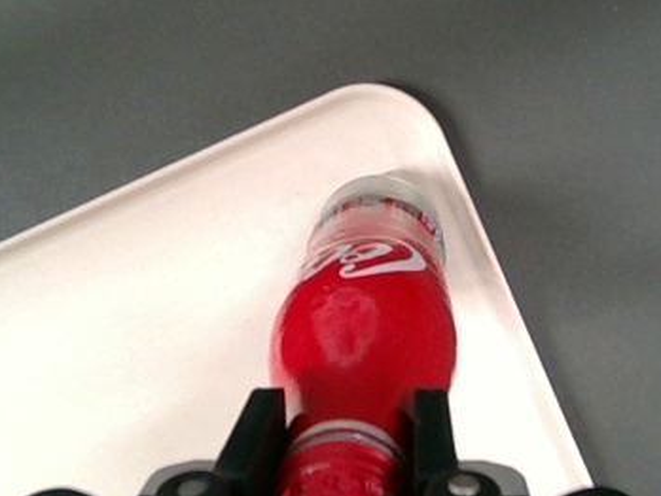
tray position in the image:
x=55, y=353
depth reading for the spot at x=307, y=195:
32 cm
point-to-point distance the spot at x=292, y=36–the spot at x=80, y=178:
12 cm
